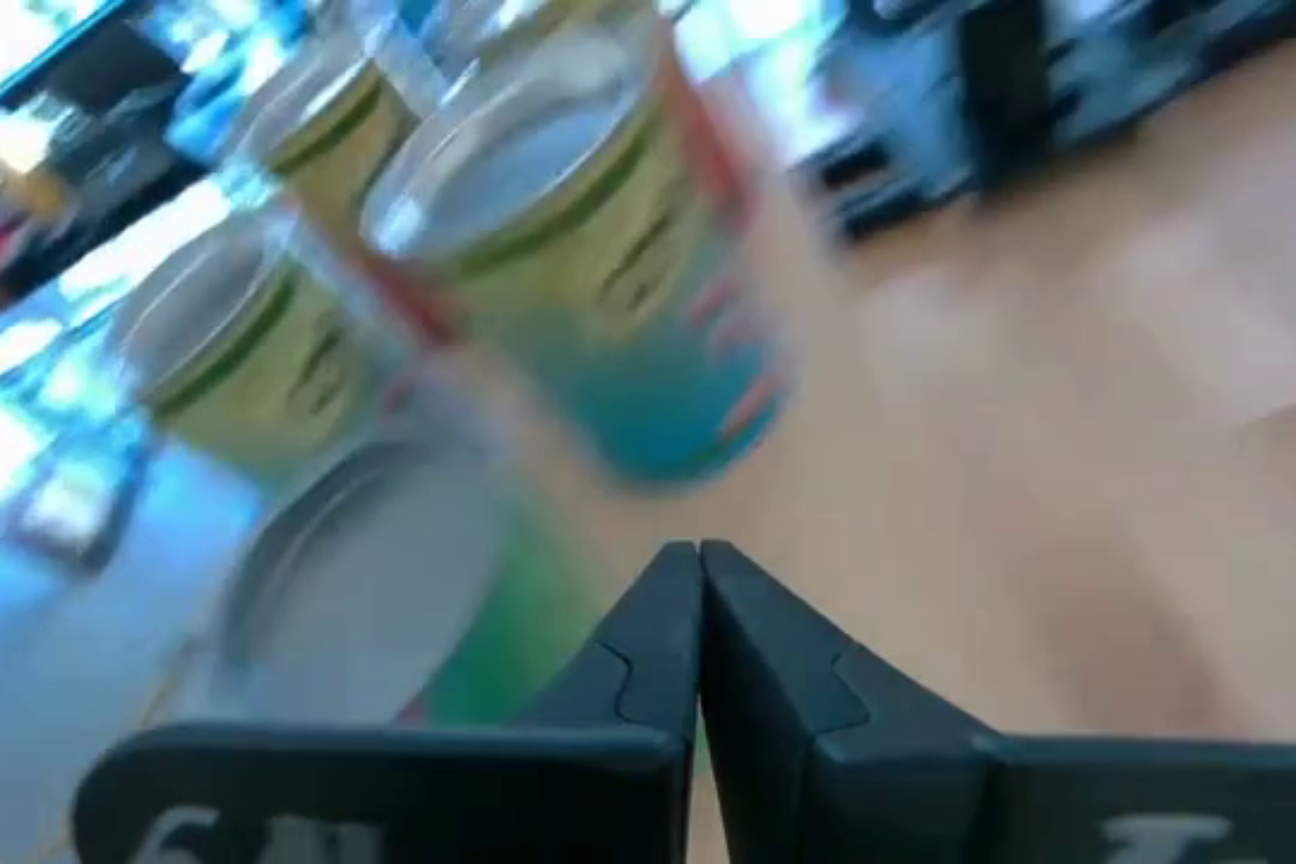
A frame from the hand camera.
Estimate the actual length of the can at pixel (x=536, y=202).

I'd guess 0.113 metres.

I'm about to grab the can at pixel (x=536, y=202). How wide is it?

I'd say 0.058 metres.

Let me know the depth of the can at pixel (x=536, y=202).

Roughly 0.152 metres.

